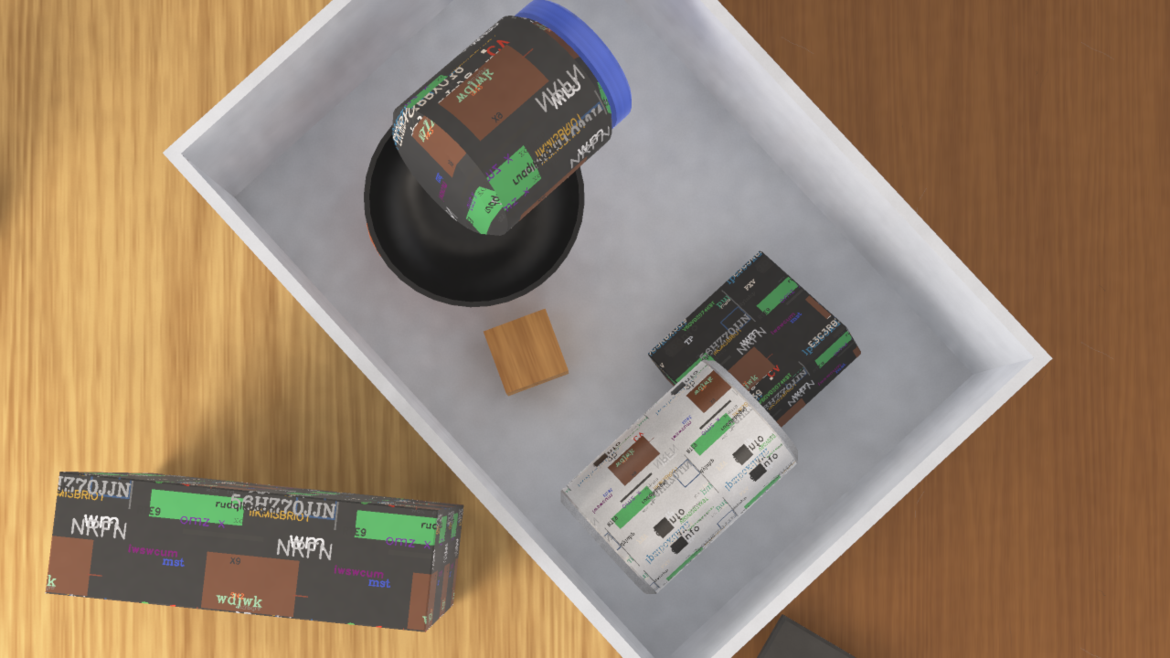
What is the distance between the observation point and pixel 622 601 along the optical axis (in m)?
1.23

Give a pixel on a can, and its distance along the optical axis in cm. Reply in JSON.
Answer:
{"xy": [680, 476], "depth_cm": 109.0}

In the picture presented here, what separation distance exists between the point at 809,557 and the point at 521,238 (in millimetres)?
238

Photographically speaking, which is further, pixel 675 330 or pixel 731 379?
pixel 675 330

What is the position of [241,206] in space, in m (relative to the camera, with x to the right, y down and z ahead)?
(-0.198, -0.070, 1.226)

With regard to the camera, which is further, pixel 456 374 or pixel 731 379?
pixel 456 374

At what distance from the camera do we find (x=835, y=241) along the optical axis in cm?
124.2

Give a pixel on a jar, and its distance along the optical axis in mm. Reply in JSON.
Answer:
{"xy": [512, 116], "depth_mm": 1045}

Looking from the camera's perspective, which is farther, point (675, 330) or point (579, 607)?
point (675, 330)

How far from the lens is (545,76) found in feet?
3.46

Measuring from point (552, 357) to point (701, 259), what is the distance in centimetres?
11.1

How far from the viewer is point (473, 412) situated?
4.051 ft

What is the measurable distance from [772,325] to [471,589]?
233 millimetres

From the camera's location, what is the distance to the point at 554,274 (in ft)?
4.07

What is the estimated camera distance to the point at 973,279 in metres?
1.07

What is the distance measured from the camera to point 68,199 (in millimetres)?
1246

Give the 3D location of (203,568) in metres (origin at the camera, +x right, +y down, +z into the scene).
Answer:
(-0.180, 0.113, 1.007)

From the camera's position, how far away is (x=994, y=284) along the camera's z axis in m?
1.25

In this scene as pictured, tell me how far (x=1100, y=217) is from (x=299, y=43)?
0.48 meters
